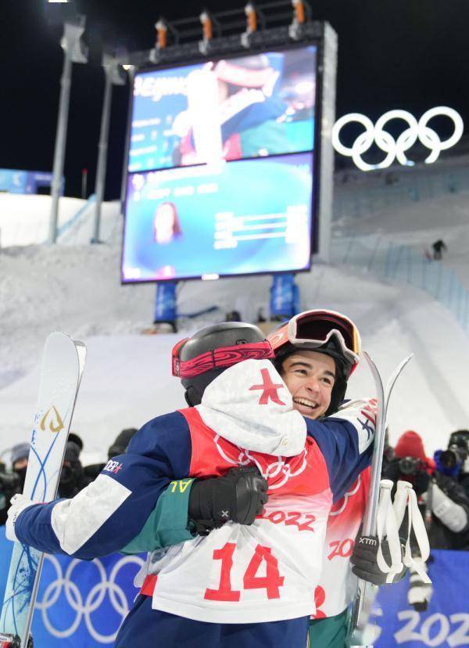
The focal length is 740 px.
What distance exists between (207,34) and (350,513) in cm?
2073

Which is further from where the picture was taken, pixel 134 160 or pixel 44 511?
pixel 134 160

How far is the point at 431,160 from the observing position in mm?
16109

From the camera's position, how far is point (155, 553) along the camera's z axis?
2.07m

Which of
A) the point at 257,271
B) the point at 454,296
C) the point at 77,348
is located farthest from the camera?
the point at 454,296

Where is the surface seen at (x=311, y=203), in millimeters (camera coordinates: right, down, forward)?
(1684, -2642, 16094)

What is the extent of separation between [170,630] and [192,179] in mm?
16107

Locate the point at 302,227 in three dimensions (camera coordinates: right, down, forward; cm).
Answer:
(149, -211, 1606)

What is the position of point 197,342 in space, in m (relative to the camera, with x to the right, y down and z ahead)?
(-0.11, 0.05, 2.18)

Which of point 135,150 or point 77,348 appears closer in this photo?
point 77,348

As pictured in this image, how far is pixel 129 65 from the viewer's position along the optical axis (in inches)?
793

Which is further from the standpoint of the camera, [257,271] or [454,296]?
[454,296]

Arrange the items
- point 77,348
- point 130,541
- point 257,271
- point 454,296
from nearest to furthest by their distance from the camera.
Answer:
point 130,541
point 77,348
point 257,271
point 454,296

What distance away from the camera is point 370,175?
145 feet

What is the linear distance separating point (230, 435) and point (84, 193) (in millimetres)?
44003

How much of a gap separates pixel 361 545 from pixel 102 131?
26.6 metres

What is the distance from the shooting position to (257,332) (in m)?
2.21

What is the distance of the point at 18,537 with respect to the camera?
2.12 meters

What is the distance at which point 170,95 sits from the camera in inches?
728

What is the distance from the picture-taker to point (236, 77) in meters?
18.0

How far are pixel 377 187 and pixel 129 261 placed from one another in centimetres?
2760

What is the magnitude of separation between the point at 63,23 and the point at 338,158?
2576 centimetres

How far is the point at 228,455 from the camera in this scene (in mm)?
2002
